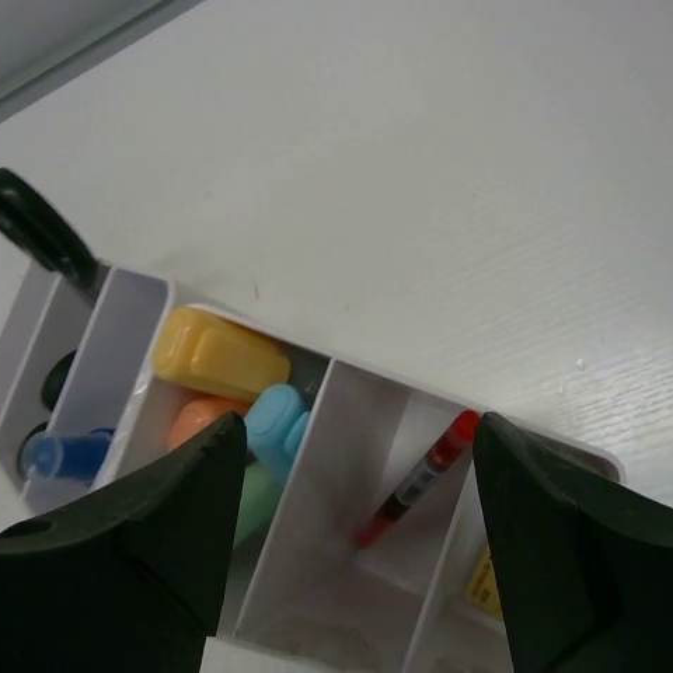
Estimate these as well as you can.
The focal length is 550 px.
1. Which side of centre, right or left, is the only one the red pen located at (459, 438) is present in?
right
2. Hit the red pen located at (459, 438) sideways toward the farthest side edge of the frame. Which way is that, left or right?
left
